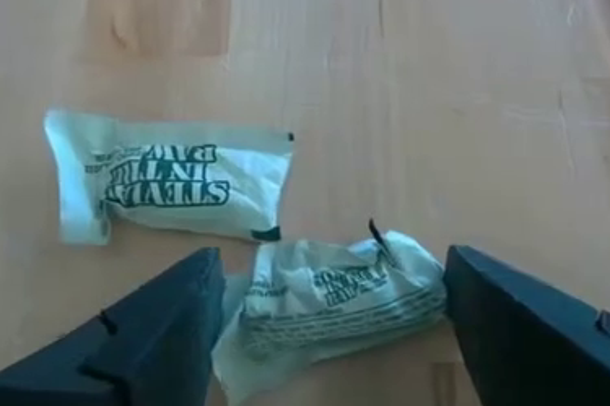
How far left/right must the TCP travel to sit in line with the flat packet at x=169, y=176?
3.8 cm left
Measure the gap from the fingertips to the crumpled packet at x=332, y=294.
0.8 cm
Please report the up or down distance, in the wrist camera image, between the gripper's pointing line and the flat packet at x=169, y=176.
1.8 cm up
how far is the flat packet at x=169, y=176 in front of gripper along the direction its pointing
1.3 cm
